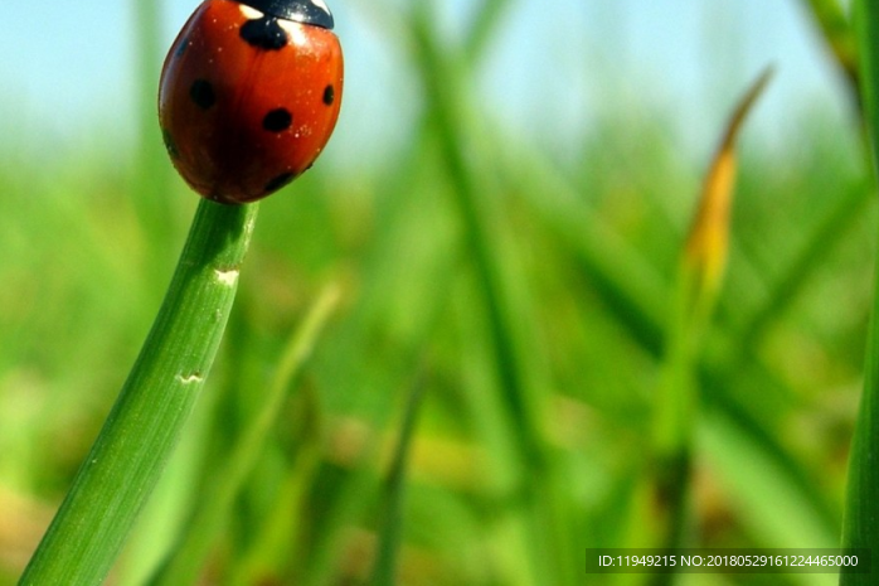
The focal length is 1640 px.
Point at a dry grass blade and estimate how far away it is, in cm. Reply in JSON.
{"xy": [689, 344], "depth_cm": 6.9}
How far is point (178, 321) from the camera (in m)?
0.046
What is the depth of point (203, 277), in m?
0.046
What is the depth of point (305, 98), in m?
0.070
